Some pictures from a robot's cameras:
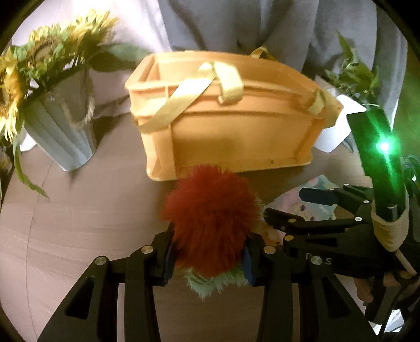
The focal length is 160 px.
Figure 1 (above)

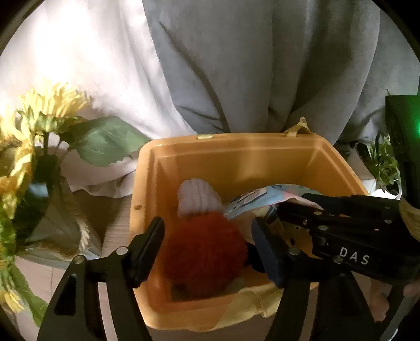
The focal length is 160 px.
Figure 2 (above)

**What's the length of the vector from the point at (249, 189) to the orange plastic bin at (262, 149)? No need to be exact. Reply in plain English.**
Between the point at (249, 189) and the orange plastic bin at (262, 149), the distance is 0.08 m.

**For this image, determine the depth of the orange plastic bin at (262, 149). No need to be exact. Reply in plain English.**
In camera coordinates, the orange plastic bin at (262, 149) has a depth of 0.21 m.

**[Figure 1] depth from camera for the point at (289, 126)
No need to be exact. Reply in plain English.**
The point at (289, 126) has a depth from the camera of 0.20 m.

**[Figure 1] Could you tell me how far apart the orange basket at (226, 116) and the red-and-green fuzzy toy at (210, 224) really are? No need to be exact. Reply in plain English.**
In the real scene, the orange basket at (226, 116) and the red-and-green fuzzy toy at (210, 224) are separated by 0.12 m, point to point.

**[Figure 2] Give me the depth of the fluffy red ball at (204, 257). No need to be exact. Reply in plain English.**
Along the camera's viewing axis, the fluffy red ball at (204, 257) is 0.11 m out.

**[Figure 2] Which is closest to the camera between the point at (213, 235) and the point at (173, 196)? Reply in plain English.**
From the camera's viewpoint, the closer of the point at (213, 235) and the point at (173, 196) is the point at (213, 235).

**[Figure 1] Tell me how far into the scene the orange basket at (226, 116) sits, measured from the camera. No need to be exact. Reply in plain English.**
The depth of the orange basket at (226, 116) is 0.17 m.

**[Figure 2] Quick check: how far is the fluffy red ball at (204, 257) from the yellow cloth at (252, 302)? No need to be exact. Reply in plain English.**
The direct distance between the fluffy red ball at (204, 257) and the yellow cloth at (252, 302) works out to 0.05 m.

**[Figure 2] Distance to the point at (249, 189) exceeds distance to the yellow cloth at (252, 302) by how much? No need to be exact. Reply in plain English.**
Subtracting the depth of the yellow cloth at (252, 302) from that of the point at (249, 189) gives 0.19 m.

